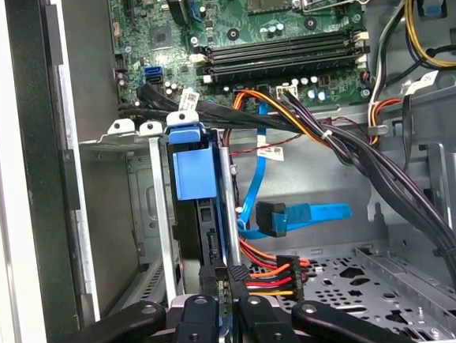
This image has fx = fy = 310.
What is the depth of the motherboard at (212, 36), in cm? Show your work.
Actual span ≈ 23.9 cm
Endpoints: (113, 36), (366, 36)
Span in pixels = 366 − 113 = 253 px
Distance from the camera = focal length × actual span / span in pixels = 310 × 23.9 / 253 = 29.3 cm
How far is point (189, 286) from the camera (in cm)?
17.4
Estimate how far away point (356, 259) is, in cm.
29.6
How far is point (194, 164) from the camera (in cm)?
16.8
